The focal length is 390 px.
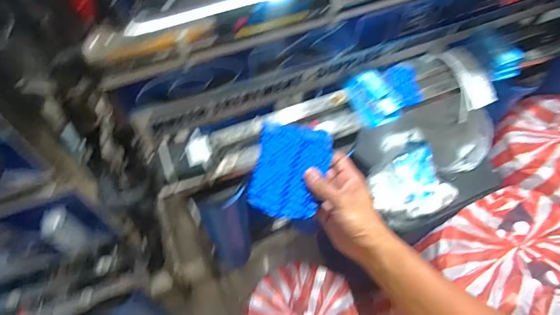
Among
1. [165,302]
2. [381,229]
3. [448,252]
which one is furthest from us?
[165,302]

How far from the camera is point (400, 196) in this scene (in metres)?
0.87

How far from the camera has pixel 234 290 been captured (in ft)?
5.03

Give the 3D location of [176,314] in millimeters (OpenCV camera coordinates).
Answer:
(-381, 575, 1421)

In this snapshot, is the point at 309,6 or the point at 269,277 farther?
the point at 269,277

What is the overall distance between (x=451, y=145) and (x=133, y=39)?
2.434 feet

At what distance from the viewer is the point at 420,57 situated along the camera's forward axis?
0.83 m

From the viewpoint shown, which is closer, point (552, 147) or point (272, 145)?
point (272, 145)

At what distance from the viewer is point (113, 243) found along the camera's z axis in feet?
2.87

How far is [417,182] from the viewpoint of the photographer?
875 millimetres

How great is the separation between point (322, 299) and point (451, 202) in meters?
0.48

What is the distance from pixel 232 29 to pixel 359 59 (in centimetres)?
30.5

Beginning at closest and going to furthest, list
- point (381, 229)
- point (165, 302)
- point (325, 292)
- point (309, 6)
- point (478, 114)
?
point (381, 229)
point (309, 6)
point (478, 114)
point (325, 292)
point (165, 302)

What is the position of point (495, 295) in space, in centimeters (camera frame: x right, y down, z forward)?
(43.4, 27.8, 77.9)

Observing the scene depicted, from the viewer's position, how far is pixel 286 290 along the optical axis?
1.14 meters

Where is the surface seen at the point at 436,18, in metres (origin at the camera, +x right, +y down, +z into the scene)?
(0.304, -0.269, 0.749)

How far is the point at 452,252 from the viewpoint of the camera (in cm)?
82.4

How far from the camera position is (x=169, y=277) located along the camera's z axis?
143.2 cm

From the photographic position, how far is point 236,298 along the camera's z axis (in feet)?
4.96

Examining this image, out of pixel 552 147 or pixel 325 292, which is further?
pixel 325 292

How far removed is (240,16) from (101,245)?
23.68 inches

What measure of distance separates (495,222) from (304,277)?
1.865 ft

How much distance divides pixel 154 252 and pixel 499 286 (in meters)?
0.76
